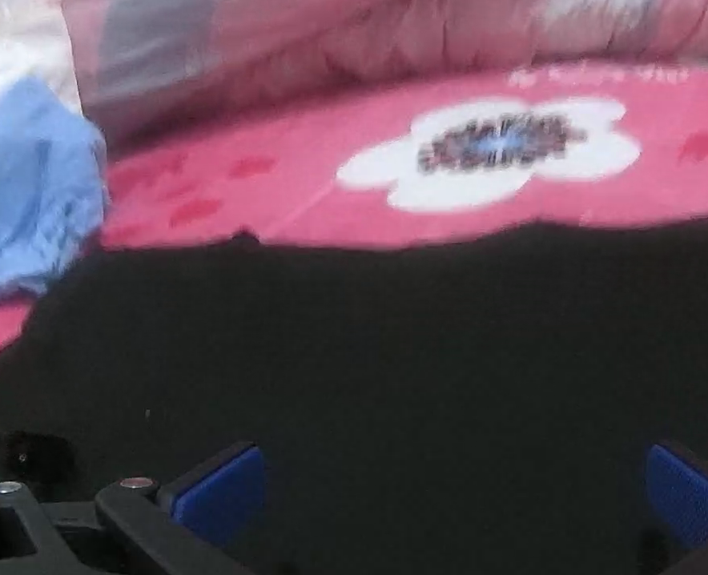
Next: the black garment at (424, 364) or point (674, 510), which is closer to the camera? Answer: Point (674, 510).
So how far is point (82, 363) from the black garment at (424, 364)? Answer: Approximately 190 mm.
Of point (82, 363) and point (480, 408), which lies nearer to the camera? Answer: Point (480, 408).
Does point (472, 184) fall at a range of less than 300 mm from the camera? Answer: No.
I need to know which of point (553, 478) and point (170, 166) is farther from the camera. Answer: Point (170, 166).
